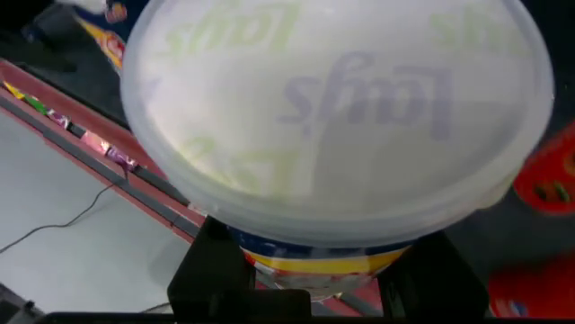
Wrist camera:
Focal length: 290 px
Depth check: is the point at (x=83, y=249) in front of the point at (x=61, y=99) from the camera's point of view?
=> No.
What depth would a depth sensor at the camera report for the point at (x=81, y=294)?
=> Roughly 1.20 metres.
What's the distance from my viewpoint to the point at (x=92, y=245)?
=> Roughly 1.27 metres.
The point at (x=68, y=295) is how far from the camera?
=> Roughly 1.20 metres.
Need depth of the point at (x=22, y=220) from the camera.
=> Roughly 1.33 metres.
The point at (x=101, y=180) is how far from the camera?
=> Roughly 1.32 metres.
Between the point at (x=81, y=294) and the point at (x=83, y=249), how far is it?
=> Roughly 0.18 metres.
Tell me how far it is between the point at (x=22, y=220) and the point at (x=61, y=99).
=> Roughly 1.29 metres.
